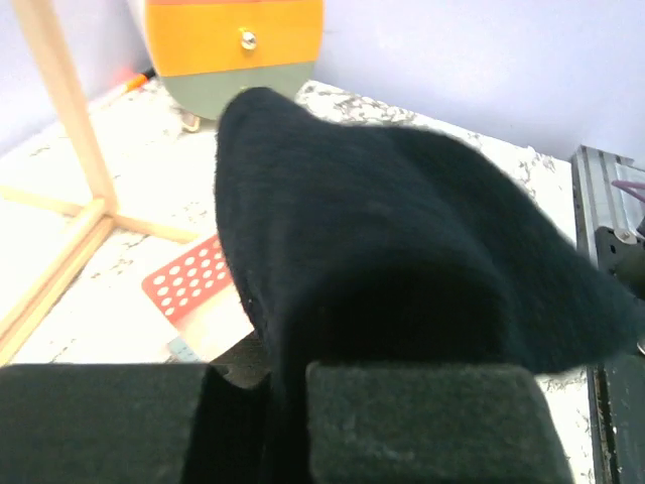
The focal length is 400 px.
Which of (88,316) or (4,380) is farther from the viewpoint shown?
(88,316)

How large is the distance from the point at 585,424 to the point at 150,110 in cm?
67.7

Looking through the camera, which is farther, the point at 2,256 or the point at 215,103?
the point at 215,103

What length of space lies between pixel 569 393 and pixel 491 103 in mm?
501

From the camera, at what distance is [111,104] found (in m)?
0.600

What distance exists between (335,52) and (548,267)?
28.74 inches

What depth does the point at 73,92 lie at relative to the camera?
1.071ft

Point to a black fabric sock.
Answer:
(403, 251)

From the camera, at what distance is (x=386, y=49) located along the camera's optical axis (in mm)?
684

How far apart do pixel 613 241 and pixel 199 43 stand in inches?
23.69

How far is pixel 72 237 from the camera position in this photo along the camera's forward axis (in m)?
0.378

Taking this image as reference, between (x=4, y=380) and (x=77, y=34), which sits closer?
(x=4, y=380)

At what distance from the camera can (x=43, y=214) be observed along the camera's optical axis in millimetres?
444

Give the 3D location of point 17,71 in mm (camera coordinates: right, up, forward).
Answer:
(-374, 213, 475)

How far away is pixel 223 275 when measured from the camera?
39.3 cm

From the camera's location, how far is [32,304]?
1.140 ft

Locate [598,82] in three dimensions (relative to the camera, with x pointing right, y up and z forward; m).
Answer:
(0.428, 0.259, 0.614)

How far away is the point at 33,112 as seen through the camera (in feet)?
1.679
